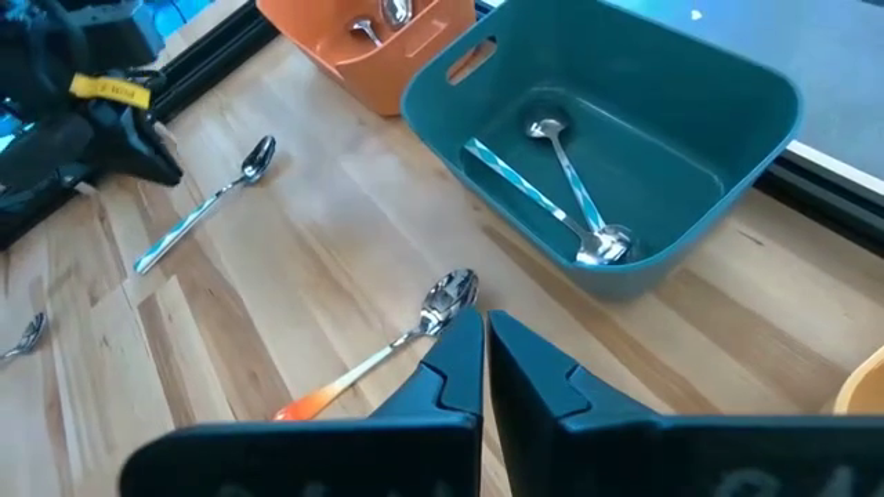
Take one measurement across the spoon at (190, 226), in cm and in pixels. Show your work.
True size ≈ 17.2 cm
Edges: (142, 274), (274, 146)
Apparent size = √((274 - 142)² + (274 - 146)²) = 184 px
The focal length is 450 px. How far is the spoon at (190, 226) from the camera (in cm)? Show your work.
Depth = focal length × true size / apparent size = 450 × 17.2 / 184 = 42.1 cm
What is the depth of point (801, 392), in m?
0.225
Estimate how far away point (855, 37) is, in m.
1.225
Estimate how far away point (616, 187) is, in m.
0.305
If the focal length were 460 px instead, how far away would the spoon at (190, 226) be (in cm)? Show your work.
Depth = focal length × true size / apparent size = 460 × 17.2 / 184 = 43.0 cm
